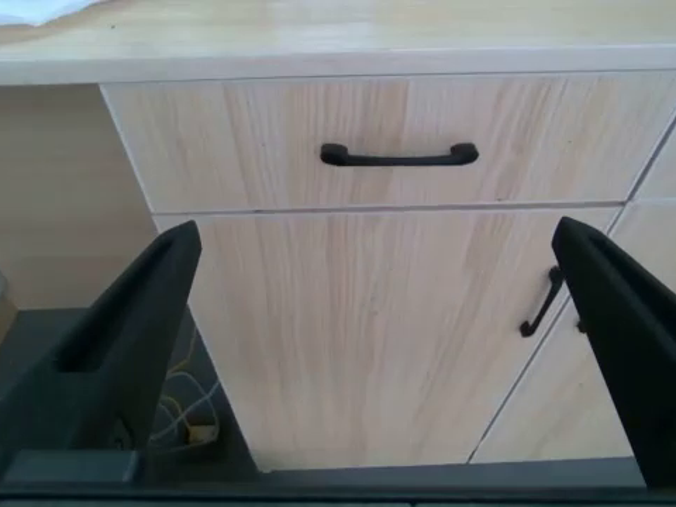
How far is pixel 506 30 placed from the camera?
35.0 cm

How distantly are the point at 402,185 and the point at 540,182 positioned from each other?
0.441 feet

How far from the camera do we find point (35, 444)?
2.47 inches

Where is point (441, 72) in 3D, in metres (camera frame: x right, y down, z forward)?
(0.078, -0.135, 0.341)

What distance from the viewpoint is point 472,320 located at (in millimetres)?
652

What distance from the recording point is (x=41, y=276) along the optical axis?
1.18 metres

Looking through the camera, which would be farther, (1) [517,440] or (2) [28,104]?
(1) [517,440]

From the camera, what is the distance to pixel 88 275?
117.7 centimetres

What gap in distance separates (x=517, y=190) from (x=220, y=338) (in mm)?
437

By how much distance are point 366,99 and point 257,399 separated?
2.017 feet

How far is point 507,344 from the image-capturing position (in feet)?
2.30

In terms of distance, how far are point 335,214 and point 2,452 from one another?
0.40 m

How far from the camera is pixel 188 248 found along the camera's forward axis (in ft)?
0.37

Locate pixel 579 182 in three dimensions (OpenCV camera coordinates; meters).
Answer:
(0.235, -0.069, 0.440)

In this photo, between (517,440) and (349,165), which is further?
(517,440)

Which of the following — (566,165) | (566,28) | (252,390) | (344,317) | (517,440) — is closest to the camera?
(566,28)

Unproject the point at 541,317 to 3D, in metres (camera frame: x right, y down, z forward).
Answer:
(0.264, 0.083, 0.589)

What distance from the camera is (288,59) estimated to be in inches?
12.95

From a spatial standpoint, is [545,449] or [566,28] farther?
[545,449]

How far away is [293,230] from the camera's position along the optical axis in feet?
1.55

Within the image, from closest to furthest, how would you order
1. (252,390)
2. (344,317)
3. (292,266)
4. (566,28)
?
(566,28), (292,266), (344,317), (252,390)

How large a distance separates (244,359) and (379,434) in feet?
1.39
